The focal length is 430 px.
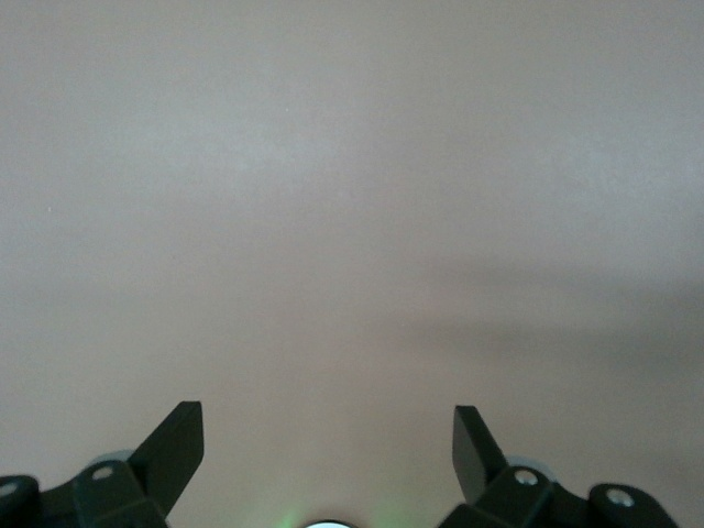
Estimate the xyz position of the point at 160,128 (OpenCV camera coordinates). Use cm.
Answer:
(-27.9, -20.1, 60.5)

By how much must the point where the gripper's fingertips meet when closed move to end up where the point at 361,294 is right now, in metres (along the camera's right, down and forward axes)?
(0.019, -0.025, 0.462)

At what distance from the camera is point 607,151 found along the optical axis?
58.1 centimetres

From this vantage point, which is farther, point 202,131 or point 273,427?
point 273,427

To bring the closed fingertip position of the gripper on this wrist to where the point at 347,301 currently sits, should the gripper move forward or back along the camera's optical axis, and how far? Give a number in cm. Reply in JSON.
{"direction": "forward", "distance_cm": 46.5}

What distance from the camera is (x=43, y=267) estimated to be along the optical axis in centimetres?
64.3

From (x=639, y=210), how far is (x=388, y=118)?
373mm

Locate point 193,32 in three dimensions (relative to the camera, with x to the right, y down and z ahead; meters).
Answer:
(-0.224, -0.327, 0.584)

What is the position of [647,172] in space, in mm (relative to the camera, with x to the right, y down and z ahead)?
(403, -133, 583)

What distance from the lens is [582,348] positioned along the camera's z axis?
62.2 centimetres

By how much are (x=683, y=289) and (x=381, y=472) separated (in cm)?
52.1

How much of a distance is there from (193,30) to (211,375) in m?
0.499

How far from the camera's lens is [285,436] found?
66.5 centimetres

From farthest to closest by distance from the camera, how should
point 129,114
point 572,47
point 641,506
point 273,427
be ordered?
point 273,427
point 129,114
point 572,47
point 641,506

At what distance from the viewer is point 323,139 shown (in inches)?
23.50

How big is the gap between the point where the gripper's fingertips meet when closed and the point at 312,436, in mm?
539

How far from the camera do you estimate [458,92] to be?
58.0 cm

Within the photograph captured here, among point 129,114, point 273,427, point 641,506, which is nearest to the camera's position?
point 641,506

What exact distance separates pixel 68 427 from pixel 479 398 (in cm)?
65.1

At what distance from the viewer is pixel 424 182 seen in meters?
0.599

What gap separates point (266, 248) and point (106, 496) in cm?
53.9

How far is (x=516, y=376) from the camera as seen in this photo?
0.633 meters

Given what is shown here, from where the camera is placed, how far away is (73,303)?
0.649 metres

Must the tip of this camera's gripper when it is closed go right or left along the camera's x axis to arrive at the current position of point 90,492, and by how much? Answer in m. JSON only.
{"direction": "left", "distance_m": 0.050}

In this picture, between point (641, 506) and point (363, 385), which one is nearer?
point (641, 506)

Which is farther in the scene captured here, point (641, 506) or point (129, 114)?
point (129, 114)

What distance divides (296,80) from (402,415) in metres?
0.511
